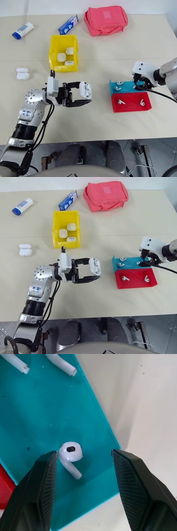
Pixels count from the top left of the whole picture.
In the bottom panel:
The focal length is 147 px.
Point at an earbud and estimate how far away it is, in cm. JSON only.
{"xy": [70, 457], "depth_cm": 10.6}
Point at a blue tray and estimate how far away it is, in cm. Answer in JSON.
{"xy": [34, 409], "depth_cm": 10.6}
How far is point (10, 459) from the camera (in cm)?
8.8
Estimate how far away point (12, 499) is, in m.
0.061
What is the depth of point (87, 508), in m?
0.096
